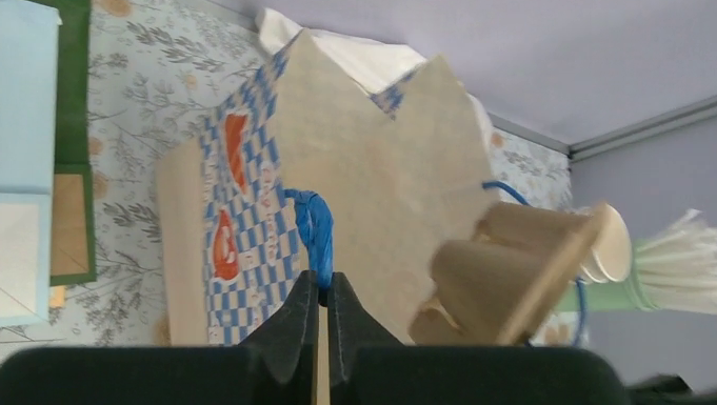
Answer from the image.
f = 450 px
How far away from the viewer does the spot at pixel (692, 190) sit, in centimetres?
81.3 cm
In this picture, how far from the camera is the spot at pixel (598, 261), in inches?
19.7 in
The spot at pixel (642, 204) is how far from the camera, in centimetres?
87.1 cm
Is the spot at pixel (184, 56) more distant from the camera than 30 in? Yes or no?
no
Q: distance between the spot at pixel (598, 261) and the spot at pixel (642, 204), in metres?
0.463 m
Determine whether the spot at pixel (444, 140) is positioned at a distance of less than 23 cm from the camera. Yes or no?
no
